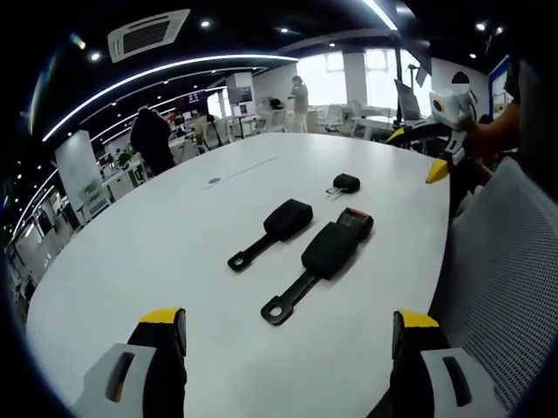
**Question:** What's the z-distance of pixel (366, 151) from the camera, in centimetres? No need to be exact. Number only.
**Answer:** 64

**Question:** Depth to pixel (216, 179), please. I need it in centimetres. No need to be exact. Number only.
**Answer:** 56

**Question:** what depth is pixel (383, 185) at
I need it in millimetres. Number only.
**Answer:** 410

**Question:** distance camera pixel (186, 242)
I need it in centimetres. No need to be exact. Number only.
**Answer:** 32

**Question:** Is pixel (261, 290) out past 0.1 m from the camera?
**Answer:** Yes

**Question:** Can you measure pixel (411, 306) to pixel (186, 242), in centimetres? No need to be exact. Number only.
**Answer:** 38

